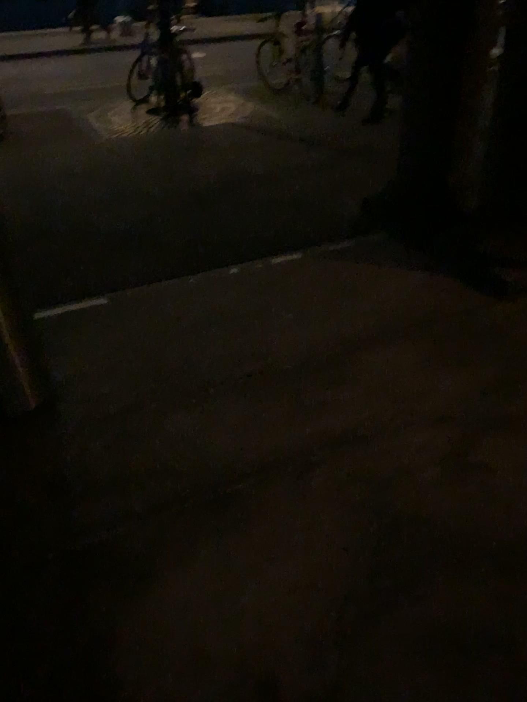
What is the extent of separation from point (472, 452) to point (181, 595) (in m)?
1.03

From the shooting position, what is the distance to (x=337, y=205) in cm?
438

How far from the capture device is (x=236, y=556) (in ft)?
5.27

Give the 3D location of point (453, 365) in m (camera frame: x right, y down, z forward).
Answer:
(0.75, 0.08, 2.30)

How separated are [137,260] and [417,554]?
259cm

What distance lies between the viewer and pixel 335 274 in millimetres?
2998

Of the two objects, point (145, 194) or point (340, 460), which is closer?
point (340, 460)

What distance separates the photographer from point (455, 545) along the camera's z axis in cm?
161

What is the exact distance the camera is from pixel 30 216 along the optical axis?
4.36 metres

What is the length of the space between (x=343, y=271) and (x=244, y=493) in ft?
5.12

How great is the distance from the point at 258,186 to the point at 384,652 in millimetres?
4041

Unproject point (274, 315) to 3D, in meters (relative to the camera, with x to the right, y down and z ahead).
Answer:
(0.06, -0.13, 2.67)

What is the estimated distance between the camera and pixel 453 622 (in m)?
1.43

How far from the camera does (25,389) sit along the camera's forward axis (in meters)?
2.04

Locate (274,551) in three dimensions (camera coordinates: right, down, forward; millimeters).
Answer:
(34, 580, 1617)

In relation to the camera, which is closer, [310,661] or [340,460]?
[310,661]

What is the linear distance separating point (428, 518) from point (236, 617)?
24.5 inches

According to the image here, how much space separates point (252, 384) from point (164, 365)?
0.39m

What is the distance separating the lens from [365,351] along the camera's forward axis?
2.39 meters

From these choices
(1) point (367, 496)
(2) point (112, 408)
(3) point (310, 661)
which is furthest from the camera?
(2) point (112, 408)

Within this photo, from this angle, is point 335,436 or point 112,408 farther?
point 112,408

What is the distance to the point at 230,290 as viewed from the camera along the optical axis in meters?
2.89

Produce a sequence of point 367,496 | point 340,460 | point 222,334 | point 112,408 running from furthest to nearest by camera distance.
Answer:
point 222,334 > point 112,408 > point 340,460 > point 367,496
